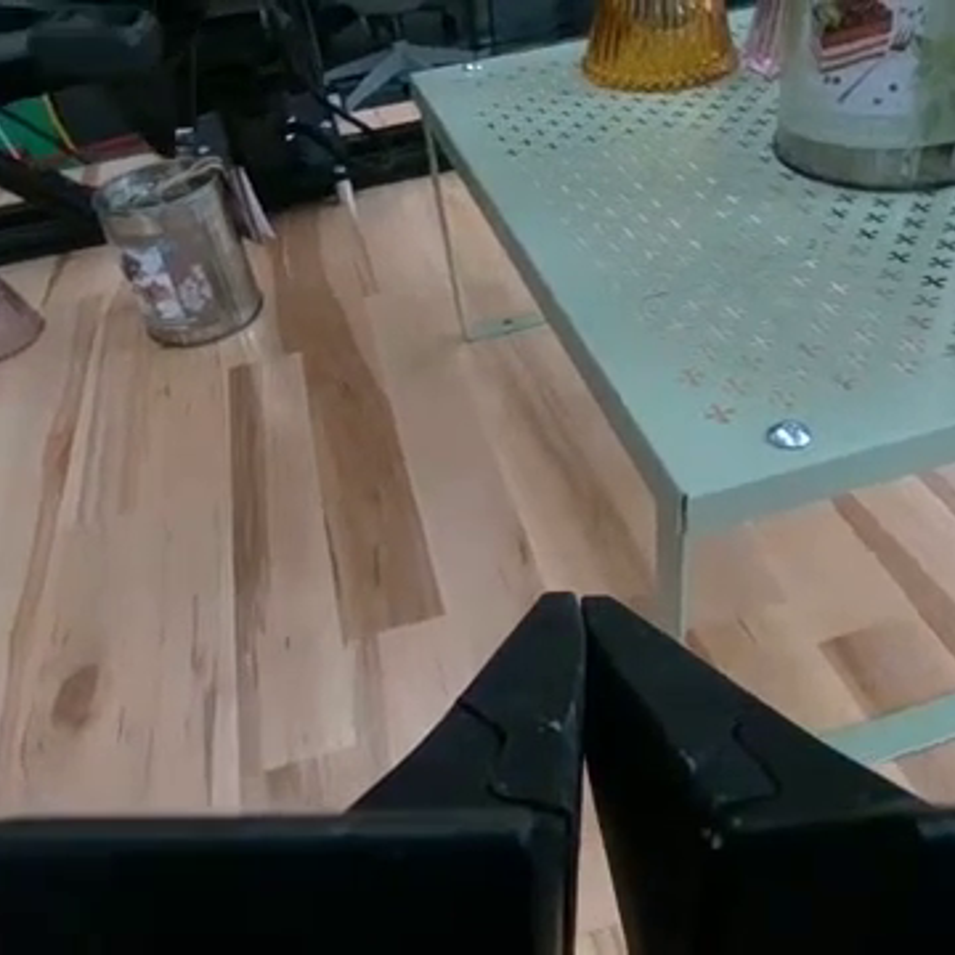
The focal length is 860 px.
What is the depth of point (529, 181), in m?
0.309
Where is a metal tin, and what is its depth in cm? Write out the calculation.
Location: (160, 202)
Edge pixels: (152, 164), (211, 341)
Apparent span = √((211 - 152)² + (341 - 164)²) = 187 px
Actual span ≈ 10.9 cm
Depth = focal length × actual span / apparent span = 860 × 10.9 / 187 = 50.1 cm
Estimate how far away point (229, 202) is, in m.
0.539
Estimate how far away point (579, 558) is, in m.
0.374
